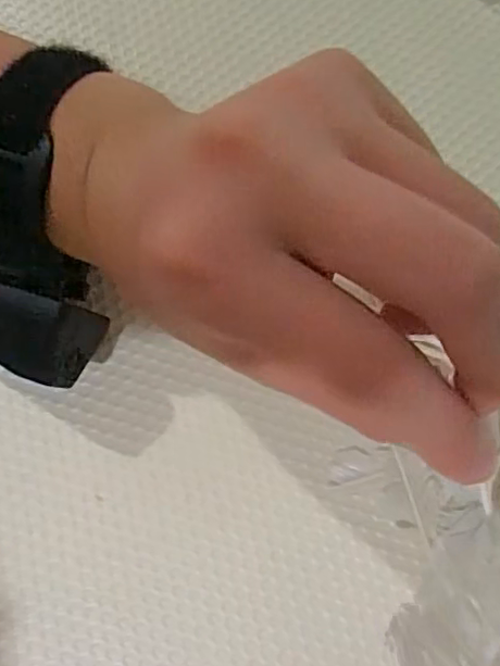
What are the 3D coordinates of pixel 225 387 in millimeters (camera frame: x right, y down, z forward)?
(-8, 22, 253)

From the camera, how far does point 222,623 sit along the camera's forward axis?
9.27 inches

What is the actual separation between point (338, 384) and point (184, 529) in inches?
5.43

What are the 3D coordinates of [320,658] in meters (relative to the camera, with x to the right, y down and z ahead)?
(0.026, 0.118, 0.230)

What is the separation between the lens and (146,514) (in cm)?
24.4

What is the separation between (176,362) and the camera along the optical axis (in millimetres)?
255

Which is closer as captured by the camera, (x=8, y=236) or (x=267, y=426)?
(x=8, y=236)

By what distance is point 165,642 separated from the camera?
23.5cm

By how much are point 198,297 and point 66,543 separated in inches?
5.96

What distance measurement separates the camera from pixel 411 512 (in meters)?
0.23

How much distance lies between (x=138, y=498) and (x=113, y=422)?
0.101 ft

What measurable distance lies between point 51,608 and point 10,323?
0.10 metres

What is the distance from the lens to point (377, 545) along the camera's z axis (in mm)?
237

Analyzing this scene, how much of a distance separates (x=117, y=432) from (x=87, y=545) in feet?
0.14

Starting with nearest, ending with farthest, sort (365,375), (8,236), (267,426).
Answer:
(365,375)
(8,236)
(267,426)

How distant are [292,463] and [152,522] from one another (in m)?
0.06

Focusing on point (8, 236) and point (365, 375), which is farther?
point (8, 236)

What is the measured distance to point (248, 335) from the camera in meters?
0.13

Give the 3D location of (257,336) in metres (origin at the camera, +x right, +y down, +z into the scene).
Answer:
(0.002, 0.001, 0.131)

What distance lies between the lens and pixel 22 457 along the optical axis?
0.25 meters

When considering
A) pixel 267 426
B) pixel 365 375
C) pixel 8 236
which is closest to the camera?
pixel 365 375

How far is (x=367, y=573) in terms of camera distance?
235mm
